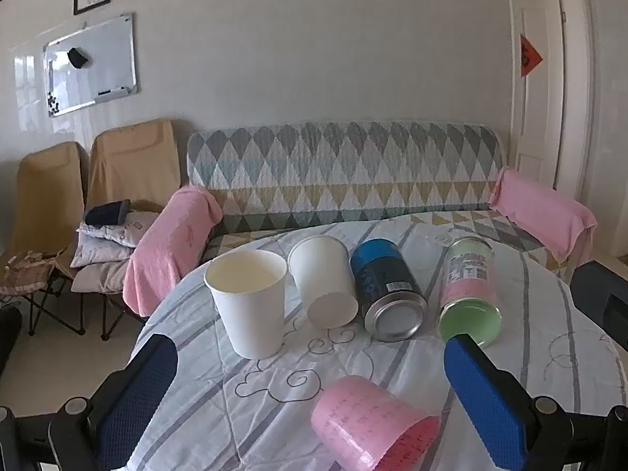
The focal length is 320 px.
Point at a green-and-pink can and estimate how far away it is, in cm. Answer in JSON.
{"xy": [468, 290], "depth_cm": 27.5}
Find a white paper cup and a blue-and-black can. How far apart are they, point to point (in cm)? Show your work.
White paper cup: at (243, 282), depth ≈ 28.0 cm
Blue-and-black can: at (393, 304), depth ≈ 28.7 cm
Difference in the image plane ≈ 13.6 cm
Depth difference = 28.7 − 28.0 = 0.7 cm
Total distance = √(difference in the image plane² + depth difference²) = √(13.6² + 0.7²) = 13.6 cm
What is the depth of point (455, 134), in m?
1.473
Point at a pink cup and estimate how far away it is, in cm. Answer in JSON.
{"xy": [375, 434], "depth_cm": 16.5}
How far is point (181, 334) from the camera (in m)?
0.323
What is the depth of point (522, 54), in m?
1.917
